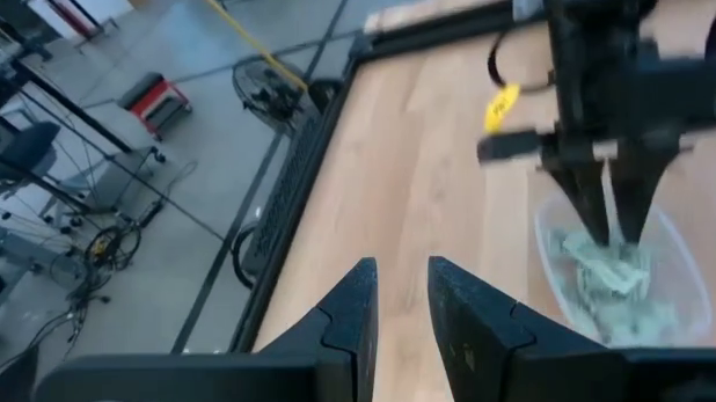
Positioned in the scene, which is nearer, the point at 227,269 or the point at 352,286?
the point at 352,286

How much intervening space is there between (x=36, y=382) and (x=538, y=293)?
8.596 ft

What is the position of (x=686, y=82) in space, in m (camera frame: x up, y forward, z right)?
(0.069, 0.212, 0.191)

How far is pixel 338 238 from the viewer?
496 millimetres

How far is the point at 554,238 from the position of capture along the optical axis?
1.222 feet

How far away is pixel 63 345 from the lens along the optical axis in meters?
2.073

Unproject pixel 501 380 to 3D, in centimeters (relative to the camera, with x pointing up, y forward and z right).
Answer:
(-3.0, 6.1, 2.4)

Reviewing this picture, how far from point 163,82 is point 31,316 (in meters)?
1.877

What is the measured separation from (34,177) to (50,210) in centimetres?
82.1

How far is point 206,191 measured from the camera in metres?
2.346

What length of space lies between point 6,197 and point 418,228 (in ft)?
11.547

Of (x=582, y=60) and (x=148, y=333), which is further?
(x=148, y=333)

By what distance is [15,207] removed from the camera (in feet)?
9.385

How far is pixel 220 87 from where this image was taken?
317.9 cm

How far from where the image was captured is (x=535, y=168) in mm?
430

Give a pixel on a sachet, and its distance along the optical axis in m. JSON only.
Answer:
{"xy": [618, 271], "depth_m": 0.322}

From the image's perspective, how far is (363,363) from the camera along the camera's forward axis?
0.219 feet

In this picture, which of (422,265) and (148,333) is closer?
(422,265)
